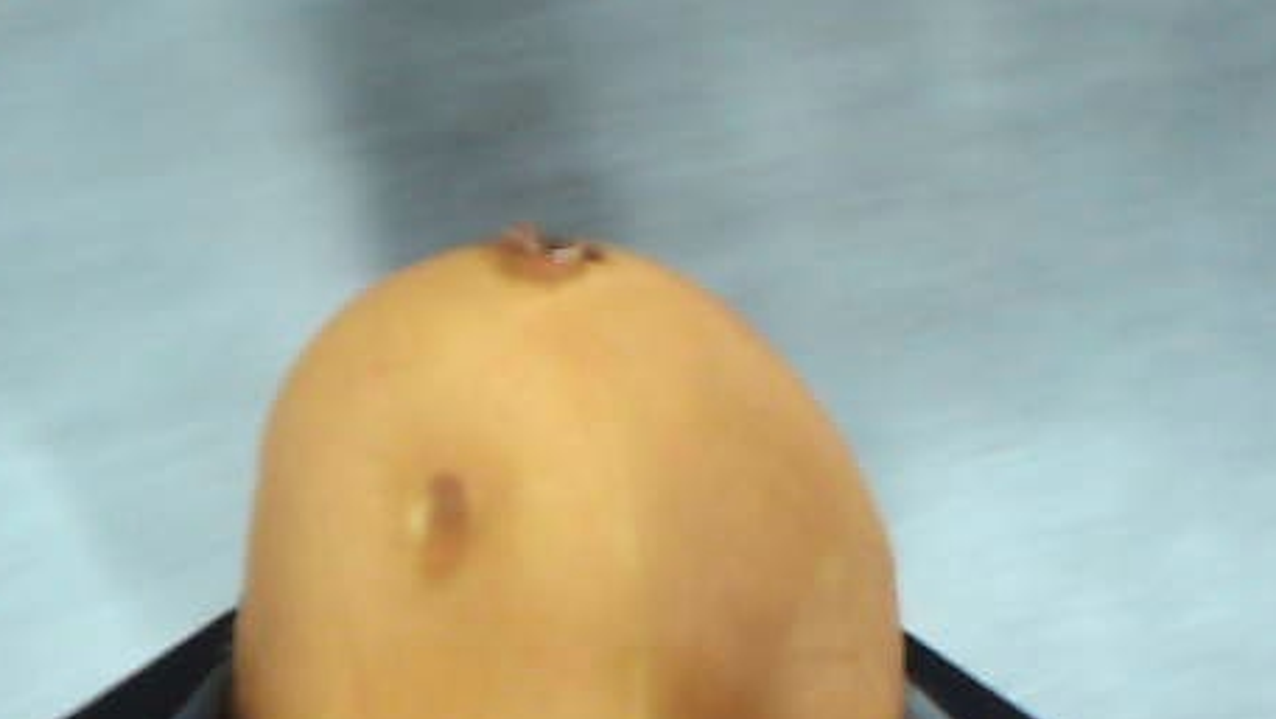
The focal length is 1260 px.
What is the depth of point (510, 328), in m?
0.093
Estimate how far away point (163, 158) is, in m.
0.167
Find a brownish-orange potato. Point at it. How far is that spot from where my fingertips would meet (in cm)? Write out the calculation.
Where the fingertips would meet: pixel (566, 639), depth ~ 13.4 cm
Brownish-orange potato: pixel (566, 706), depth ~ 8.0 cm
Forward = object depth - fingertip depth = 8.0 - 13.4 = -5.4 cm
Right of the fingertips ~ 0.0 cm
Down from the fingertips ~ -0.6 cm
Distance = sqrt(forward**2 + right**2 + down**2) = sqrt((-5.4)**2 + 0.0**2 + (-0.6)**2) = 5.4 cm
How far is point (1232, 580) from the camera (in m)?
0.165
